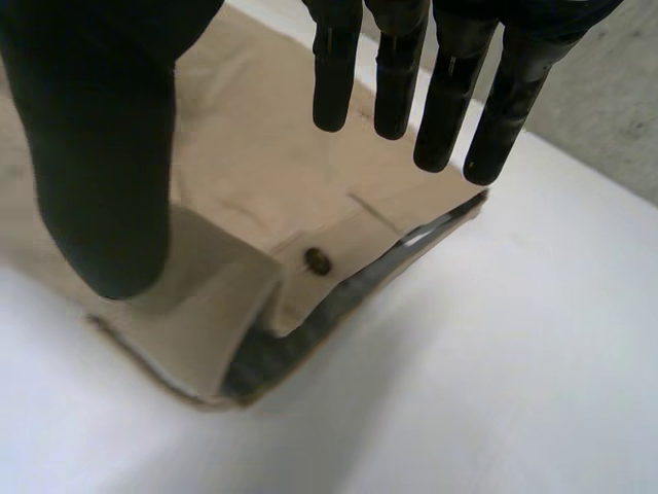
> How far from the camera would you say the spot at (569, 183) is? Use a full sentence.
The spot at (569, 183) lies at roughly 0.554 m from the camera.
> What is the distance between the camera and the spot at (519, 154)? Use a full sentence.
The depth of the spot at (519, 154) is 0.575 m.
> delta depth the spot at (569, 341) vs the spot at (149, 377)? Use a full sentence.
The depth of the spot at (569, 341) minus the depth of the spot at (149, 377) comes out to 0.100 m.
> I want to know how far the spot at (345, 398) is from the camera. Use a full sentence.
In this image, the depth of the spot at (345, 398) is roughly 0.310 m.
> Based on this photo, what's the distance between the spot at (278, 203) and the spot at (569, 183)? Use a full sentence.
Going straight from the spot at (278, 203) to the spot at (569, 183) covers 0.415 m.
